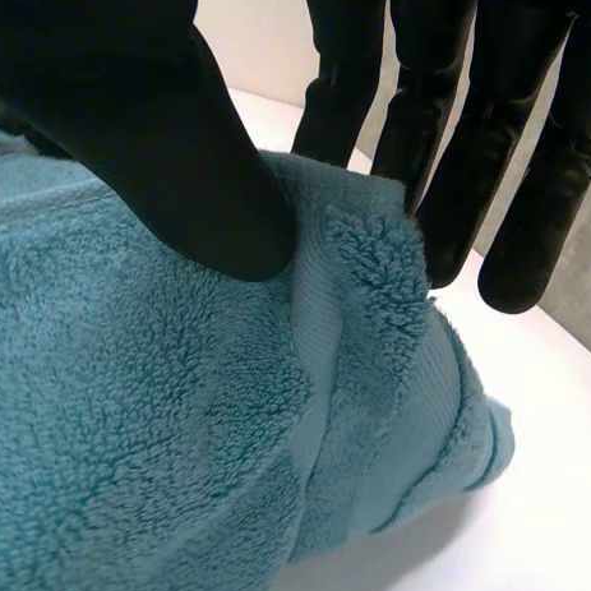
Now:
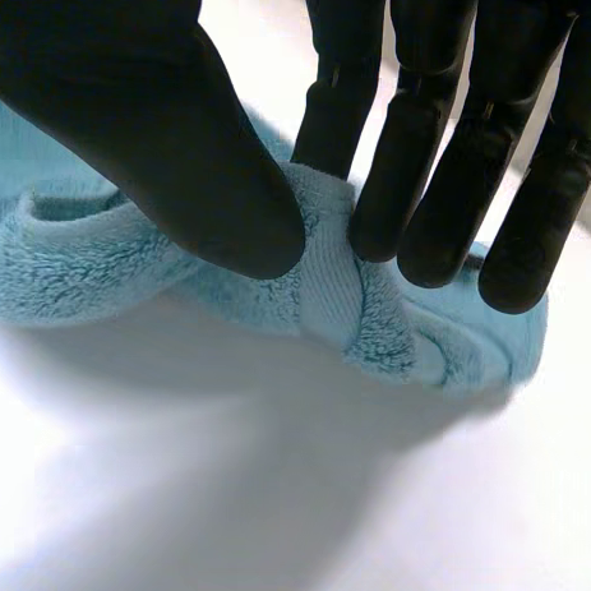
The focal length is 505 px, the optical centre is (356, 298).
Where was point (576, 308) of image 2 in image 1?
out of view
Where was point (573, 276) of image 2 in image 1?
out of view
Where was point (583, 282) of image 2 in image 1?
out of view
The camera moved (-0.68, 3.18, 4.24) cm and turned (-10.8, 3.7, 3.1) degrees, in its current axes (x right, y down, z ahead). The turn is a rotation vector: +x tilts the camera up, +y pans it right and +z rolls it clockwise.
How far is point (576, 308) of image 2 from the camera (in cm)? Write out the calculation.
In image 1: out of view, so can't triangulate
Estimated depth ≈ 49.5 cm
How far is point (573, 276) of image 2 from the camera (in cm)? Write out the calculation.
In image 1: out of view, so can't triangulate
Estimated depth ≈ 53.4 cm
